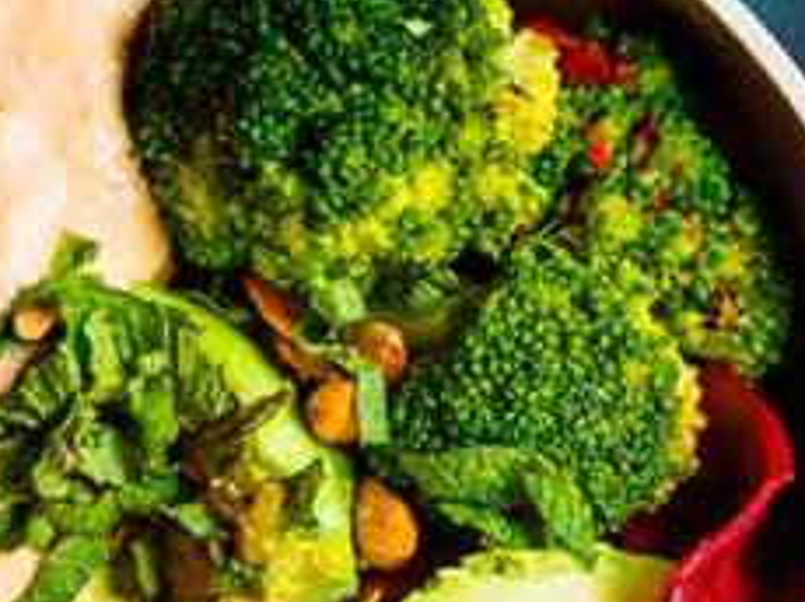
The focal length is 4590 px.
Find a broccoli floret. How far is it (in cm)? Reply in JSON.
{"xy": [341, 110], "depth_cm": 60.5}
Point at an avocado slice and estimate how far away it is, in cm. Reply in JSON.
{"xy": [264, 540], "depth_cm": 61.4}
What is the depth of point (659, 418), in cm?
62.9
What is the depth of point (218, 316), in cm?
62.6
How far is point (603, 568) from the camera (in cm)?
62.7
